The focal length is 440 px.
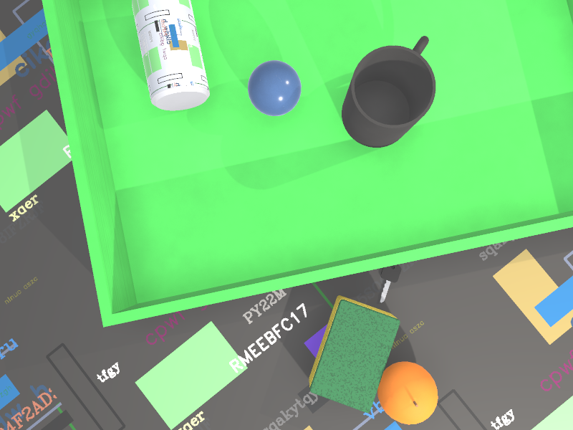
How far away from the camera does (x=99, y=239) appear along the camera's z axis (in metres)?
0.457

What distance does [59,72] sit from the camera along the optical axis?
463 millimetres

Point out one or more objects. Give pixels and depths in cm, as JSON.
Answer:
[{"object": "mug", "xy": [388, 94], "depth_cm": 52.3}, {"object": "sponge", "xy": [353, 353], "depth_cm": 47.5}, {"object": "can", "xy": [170, 53], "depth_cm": 46.8}, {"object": "ball", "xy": [274, 88], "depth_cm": 47.0}]

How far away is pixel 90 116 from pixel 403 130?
1.143ft

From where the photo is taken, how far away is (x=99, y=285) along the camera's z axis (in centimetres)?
45.1

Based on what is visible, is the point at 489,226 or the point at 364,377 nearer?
the point at 364,377

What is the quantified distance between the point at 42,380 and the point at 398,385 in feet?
1.352

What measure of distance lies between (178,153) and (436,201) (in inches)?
12.31

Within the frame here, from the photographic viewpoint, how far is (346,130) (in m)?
0.526

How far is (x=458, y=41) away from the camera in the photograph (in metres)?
0.528

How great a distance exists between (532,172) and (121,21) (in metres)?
0.528

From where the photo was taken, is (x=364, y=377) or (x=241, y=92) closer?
(x=364, y=377)

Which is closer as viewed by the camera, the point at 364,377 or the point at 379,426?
the point at 364,377

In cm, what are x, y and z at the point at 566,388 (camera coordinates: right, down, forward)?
(32.4, 20.0, 50.7)

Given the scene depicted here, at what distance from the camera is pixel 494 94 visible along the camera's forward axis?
524 mm

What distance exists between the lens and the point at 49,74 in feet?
1.774

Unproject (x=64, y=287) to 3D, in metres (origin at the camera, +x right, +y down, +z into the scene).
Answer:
(-0.267, 0.087, 0.527)

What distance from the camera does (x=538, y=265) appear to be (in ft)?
1.690
